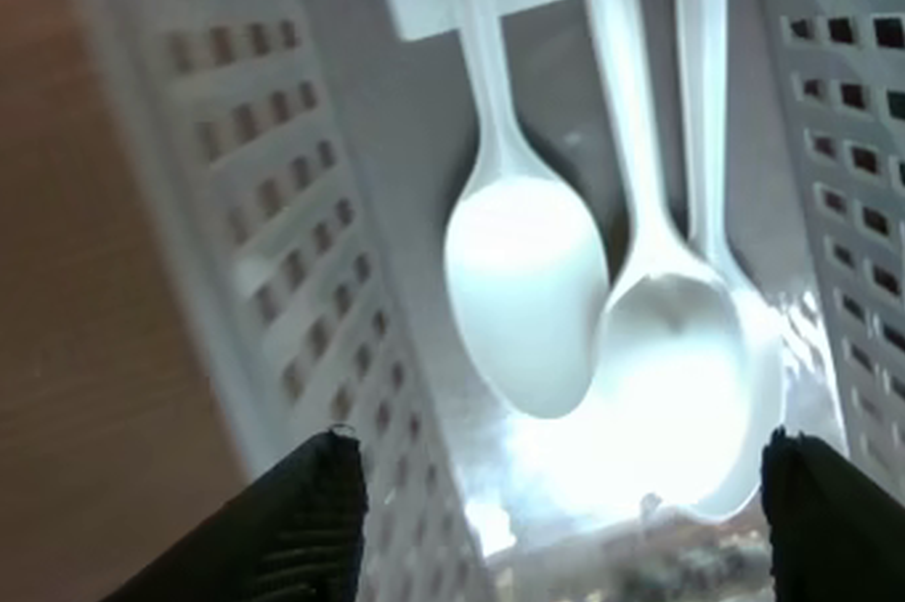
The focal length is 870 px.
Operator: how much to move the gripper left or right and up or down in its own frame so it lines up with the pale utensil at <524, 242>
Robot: Left 0.3 in / down 1.4 in.
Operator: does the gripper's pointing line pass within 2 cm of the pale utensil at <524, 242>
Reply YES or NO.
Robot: NO.
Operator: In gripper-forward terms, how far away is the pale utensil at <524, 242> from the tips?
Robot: 4.5 in.
